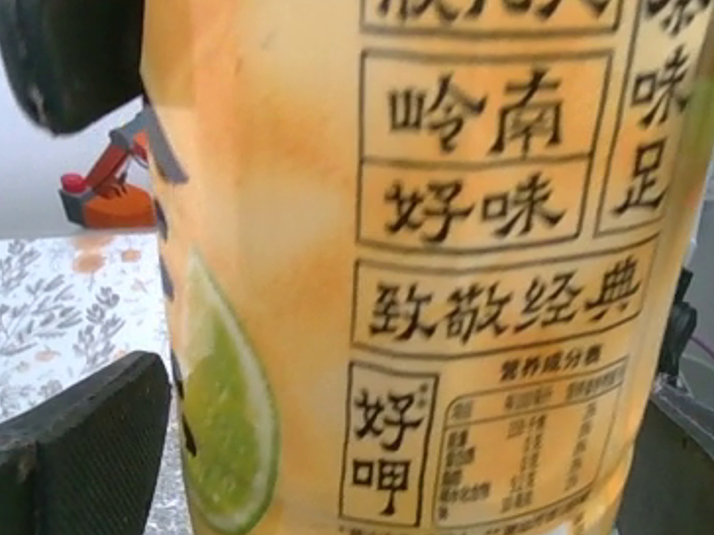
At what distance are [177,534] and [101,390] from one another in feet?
1.311

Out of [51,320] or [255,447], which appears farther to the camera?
[51,320]

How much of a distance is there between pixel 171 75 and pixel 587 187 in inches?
1.48

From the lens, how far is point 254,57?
0.061 metres

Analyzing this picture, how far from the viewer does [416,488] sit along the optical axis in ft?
0.255

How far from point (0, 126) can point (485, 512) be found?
2.573ft

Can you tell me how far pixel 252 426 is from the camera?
8.0 centimetres

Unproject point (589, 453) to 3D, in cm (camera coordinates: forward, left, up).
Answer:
(8.3, -2.5, -2.0)

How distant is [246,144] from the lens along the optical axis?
65 millimetres

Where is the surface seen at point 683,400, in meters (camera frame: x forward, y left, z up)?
(0.116, -0.050, -0.020)

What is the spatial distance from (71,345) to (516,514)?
1.961 feet

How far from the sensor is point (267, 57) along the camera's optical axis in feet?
0.199

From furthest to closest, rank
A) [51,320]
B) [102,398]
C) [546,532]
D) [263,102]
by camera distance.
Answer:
[51,320] → [102,398] → [546,532] → [263,102]

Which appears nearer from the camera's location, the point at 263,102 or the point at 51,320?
the point at 263,102

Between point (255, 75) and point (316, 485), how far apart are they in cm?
4.2

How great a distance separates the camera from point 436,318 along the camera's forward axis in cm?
6.8

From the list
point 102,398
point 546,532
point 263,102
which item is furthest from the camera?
point 102,398

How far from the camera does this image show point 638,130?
0.205 feet

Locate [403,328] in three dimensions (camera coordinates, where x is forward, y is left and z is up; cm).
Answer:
(6.9, -0.4, -0.5)

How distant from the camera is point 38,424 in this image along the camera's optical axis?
10.6 cm

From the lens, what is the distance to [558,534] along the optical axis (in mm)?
86

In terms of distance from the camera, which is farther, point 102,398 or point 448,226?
point 102,398
